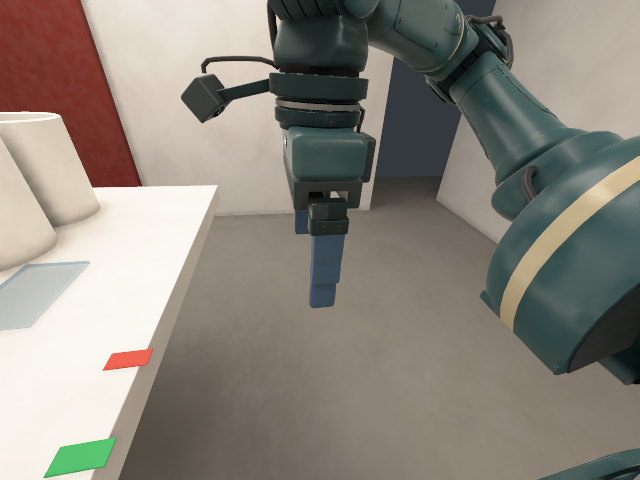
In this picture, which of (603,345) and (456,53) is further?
(456,53)

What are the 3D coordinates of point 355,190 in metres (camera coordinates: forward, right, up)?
(0.173, 0.024, 0.033)

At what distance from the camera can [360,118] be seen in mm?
201

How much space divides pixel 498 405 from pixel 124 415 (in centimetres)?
126.6

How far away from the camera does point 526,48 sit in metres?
1.782

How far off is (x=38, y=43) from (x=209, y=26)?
96.8 cm

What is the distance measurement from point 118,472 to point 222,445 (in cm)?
69.8

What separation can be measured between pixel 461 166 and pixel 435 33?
2.578m

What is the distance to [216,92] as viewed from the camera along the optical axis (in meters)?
0.185

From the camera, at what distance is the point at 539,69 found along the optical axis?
1706mm

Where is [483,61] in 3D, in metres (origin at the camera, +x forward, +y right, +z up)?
(0.301, 0.191, 0.209)

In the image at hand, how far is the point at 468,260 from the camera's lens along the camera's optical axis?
1.884m

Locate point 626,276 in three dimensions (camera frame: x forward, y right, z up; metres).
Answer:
(0.121, 0.144, -0.017)

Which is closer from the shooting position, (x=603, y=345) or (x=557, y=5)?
(x=603, y=345)

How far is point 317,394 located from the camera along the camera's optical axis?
1034mm

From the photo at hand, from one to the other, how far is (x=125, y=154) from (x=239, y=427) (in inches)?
77.10

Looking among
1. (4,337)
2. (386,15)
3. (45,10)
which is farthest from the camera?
(45,10)

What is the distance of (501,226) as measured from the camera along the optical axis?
6.752ft

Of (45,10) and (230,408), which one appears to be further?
(45,10)

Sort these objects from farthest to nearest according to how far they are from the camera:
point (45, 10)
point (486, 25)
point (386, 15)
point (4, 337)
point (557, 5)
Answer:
point (557, 5) > point (45, 10) > point (4, 337) > point (486, 25) > point (386, 15)

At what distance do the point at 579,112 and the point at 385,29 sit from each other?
6.730 ft

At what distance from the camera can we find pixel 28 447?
294mm

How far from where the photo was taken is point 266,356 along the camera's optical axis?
1.164 m
